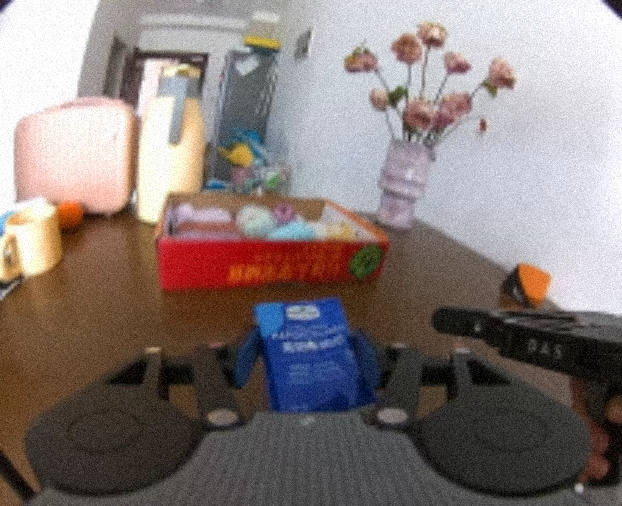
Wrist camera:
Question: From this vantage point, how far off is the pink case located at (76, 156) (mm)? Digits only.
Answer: 412

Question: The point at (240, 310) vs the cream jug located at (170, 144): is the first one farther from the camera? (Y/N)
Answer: N

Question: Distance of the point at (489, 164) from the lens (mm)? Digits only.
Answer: 686

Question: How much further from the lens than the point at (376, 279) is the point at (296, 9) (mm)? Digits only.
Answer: 1719

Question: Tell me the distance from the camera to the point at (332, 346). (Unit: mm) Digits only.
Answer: 134

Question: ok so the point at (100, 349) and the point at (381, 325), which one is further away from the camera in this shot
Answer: point at (381, 325)

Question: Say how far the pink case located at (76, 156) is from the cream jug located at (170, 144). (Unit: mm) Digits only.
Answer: 219

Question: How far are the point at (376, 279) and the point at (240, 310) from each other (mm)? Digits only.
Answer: 230

